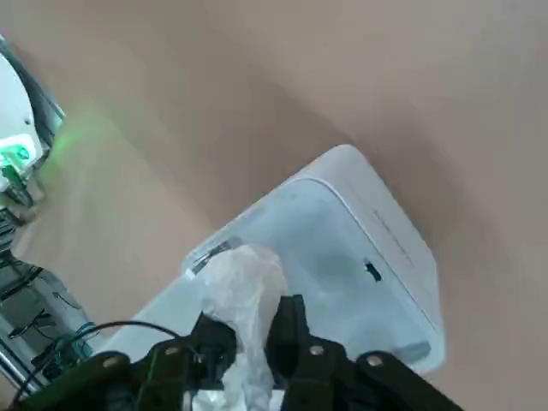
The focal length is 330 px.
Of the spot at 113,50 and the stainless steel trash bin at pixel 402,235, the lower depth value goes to the stainless steel trash bin at pixel 402,235.
